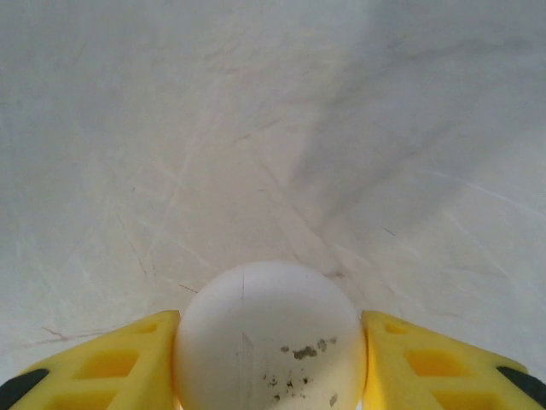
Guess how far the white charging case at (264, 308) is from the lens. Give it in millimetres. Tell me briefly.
About 76 mm.

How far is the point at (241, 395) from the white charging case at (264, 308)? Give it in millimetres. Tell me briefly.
Roughly 19 mm in a straight line.

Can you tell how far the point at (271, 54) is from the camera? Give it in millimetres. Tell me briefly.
118 mm.

